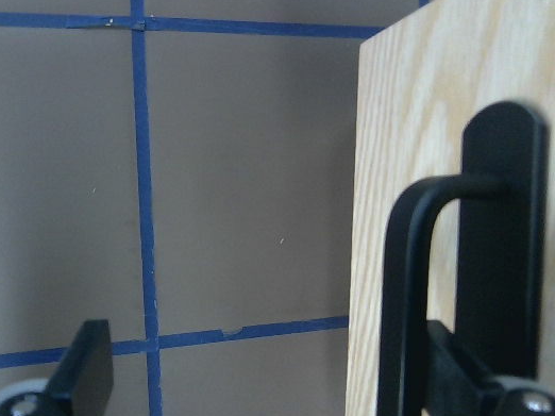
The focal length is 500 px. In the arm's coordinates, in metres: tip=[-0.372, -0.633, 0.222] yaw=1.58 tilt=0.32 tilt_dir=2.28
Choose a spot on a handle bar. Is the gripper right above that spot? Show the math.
Handle bar: at (406, 311)
Where the gripper would land: (175, 264)
Gap right in the picture: about 0.032 m
Gap up in the picture: about 0.012 m (measured parallel to the ground, though from here the point appears below the landing spot)
Picture right, in the arm's axes = (cos(yaw), sin(yaw)) = (cos(1.58), sin(1.58)) = (-0.009, 1.000)
Picture up, in the arm's axes = (-sin(yaw), cos(yaw)) = (-1.000, -0.009)
Move = gap right * picture right + gap up * picture up = 0.032 * (-0.009, 1.000) + 0.012 * (-1.000, -0.009) = (-0.012, 0.032) m
Target = tip + move = (-0.372, -0.633) + (-0.012, 0.032) = (-0.384, -0.601) m
Length of the move = sqrt((-0.012)^2 + 0.032^2) = 0.034 m
Lined up (within 0.02 m)? 0.034 >= 0.02, so no
